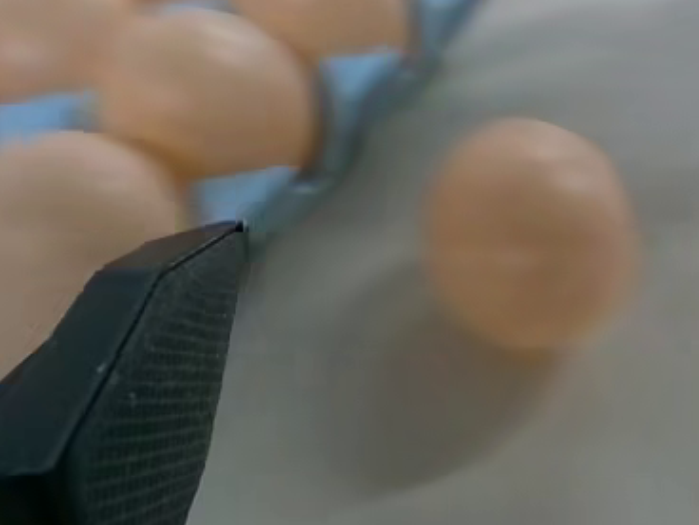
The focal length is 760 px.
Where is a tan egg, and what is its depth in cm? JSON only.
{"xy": [530, 215], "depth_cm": 12.8}
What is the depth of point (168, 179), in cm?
14.5
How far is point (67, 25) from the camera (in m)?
0.164
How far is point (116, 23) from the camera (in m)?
0.171
